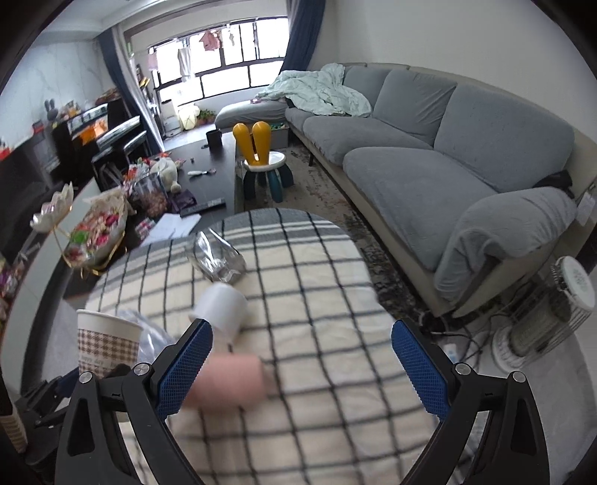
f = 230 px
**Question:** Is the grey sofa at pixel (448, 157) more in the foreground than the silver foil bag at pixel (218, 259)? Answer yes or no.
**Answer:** No.

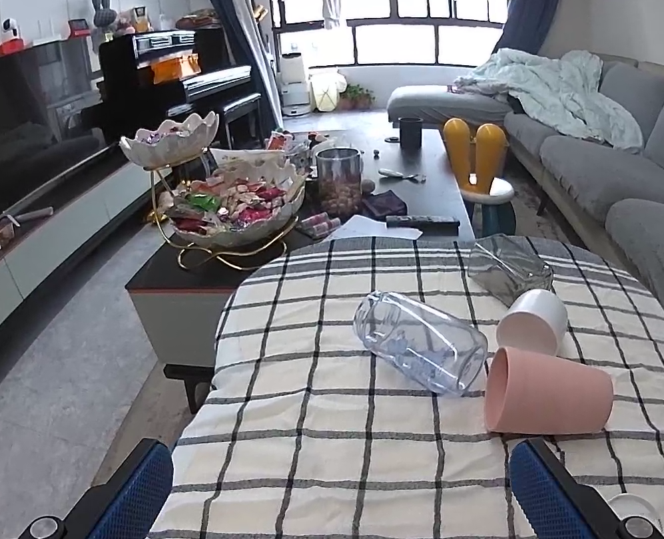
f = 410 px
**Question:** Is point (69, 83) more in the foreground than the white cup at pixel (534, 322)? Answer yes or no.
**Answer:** No.

